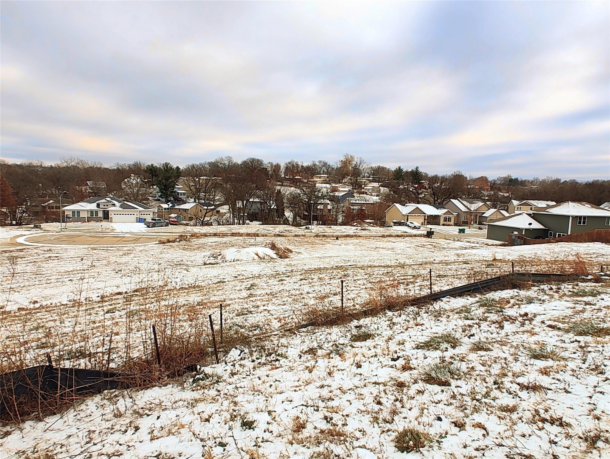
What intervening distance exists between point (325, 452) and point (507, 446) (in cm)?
192

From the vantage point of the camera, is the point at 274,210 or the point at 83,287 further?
the point at 274,210

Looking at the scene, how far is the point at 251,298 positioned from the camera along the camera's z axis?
988 cm

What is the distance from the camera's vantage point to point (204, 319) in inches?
302

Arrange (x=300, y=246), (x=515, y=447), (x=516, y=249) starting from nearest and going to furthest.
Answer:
(x=515, y=447) → (x=516, y=249) → (x=300, y=246)

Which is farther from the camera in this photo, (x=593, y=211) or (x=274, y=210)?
(x=274, y=210)

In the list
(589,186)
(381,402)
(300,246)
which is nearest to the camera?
(381,402)

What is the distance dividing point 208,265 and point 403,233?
3343cm

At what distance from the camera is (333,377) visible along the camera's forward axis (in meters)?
4.73

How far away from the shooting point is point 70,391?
13.9ft

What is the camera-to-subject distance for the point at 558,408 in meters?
3.51

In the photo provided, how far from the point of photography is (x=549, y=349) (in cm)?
489

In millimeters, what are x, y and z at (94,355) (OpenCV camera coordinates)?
(-3840, 2300, 5336)

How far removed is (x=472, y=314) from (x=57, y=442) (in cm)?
763

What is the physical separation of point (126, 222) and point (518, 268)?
54838 millimetres

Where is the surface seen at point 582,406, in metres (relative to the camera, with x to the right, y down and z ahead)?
(3.31, 2.11, 3.49)

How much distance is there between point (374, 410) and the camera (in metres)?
3.88

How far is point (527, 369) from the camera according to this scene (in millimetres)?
4398

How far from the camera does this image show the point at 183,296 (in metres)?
10.6

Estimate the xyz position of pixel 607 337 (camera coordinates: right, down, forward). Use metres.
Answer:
(5.23, 1.87, 5.07)

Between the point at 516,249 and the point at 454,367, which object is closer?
the point at 454,367

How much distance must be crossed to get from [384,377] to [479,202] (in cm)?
7456

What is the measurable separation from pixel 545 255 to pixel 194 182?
70223 mm
